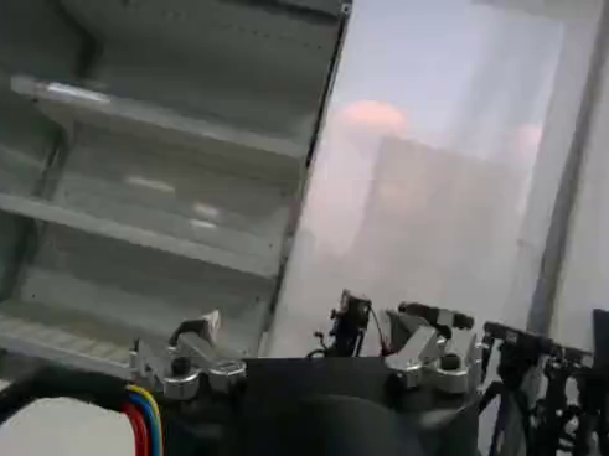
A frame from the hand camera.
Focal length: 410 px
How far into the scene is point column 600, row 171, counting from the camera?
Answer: approximately 178.8 centimetres
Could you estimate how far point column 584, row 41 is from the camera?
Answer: approximately 183.2 centimetres
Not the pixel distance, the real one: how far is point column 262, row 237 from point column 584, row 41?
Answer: approximately 165.6 centimetres
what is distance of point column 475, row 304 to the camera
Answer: approximately 173.1 centimetres
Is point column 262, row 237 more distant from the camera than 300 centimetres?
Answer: no
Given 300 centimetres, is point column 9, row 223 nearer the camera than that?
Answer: yes
